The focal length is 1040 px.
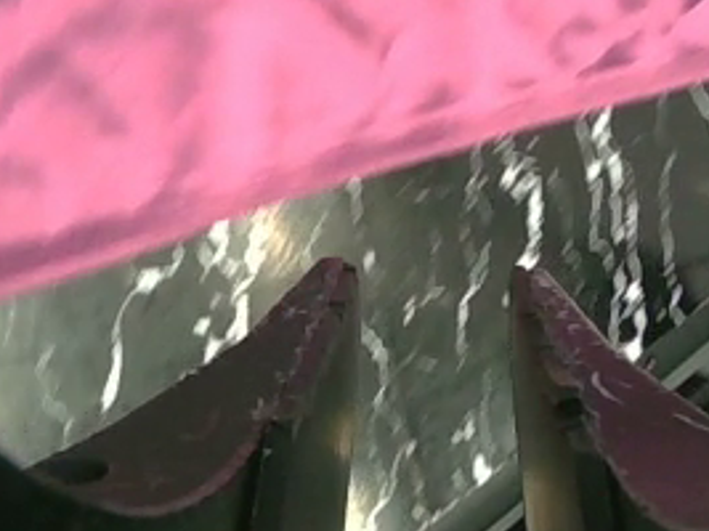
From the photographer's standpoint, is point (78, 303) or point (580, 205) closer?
point (78, 303)

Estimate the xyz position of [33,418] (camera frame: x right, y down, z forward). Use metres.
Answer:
(-0.090, 0.042, 0.310)

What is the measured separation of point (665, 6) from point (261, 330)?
1.294 ft

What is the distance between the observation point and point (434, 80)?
37.4 centimetres

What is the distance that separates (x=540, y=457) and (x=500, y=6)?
0.307 meters

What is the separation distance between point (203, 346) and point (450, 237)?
0.109 meters

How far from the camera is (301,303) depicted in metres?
0.122

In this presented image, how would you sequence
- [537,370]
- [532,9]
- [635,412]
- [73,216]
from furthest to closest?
[532,9] → [73,216] → [537,370] → [635,412]

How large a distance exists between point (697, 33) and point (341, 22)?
0.216m

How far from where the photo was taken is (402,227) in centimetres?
38.2

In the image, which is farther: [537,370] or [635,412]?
[537,370]

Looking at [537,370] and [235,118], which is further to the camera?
[235,118]

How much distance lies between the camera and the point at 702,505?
0.212 ft

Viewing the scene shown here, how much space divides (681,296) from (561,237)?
0.341 ft

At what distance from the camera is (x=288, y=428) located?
0.086m

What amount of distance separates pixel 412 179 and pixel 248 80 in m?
0.082

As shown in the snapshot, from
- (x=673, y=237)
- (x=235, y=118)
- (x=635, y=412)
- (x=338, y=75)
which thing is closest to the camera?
(x=635, y=412)

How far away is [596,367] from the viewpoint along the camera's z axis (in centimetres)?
10.0

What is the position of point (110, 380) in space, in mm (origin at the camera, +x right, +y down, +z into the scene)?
(-72, 33, 322)

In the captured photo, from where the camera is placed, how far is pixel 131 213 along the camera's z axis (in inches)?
12.32

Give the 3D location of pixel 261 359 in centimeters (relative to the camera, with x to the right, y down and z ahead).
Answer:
(-0.9, 0.9, 10.3)

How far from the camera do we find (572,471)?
8.4 cm

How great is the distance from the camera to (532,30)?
40.2 cm
